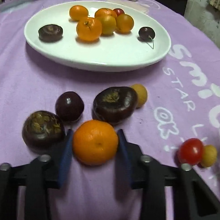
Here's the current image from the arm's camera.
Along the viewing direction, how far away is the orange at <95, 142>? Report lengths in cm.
10.1 cm
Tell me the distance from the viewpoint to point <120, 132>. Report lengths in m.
0.119 m
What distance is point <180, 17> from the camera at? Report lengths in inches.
14.8 in
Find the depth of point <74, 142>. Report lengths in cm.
10.5 cm
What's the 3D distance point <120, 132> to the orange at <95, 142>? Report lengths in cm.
2.8 cm
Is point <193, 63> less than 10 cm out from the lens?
no
